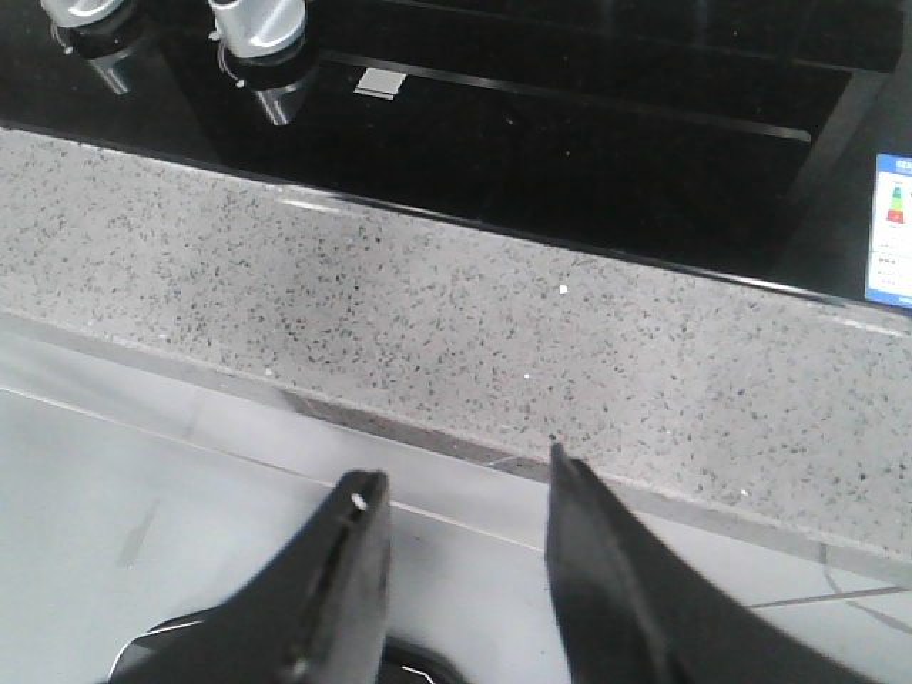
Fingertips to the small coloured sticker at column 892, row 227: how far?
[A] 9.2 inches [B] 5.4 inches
A
